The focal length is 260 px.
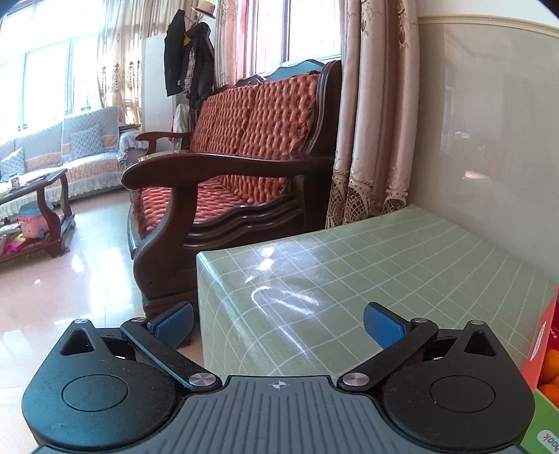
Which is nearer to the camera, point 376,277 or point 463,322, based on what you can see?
point 463,322

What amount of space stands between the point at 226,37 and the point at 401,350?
2.007 m

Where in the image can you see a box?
[540, 346]

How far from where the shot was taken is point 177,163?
1.632 feet

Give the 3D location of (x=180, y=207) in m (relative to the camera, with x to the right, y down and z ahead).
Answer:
(-0.228, -0.076, 0.567)

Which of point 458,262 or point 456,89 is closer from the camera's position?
point 458,262

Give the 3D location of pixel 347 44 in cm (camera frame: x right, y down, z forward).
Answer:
(17.2, -49.4, 50.1)

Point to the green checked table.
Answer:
(367,262)

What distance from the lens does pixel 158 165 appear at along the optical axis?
0.477m

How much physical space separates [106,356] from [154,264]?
1.911 ft

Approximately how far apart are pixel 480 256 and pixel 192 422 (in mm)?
509

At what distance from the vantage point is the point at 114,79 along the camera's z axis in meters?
2.211

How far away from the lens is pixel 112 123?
2.180m

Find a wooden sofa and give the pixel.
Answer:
[238, 147]

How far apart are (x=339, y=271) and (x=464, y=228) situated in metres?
0.418

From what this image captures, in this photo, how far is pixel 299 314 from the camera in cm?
25.2

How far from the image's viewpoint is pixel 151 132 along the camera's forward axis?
5.414 ft

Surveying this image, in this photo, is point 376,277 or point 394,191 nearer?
point 376,277

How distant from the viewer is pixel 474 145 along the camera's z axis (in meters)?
0.445

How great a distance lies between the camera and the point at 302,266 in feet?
1.084
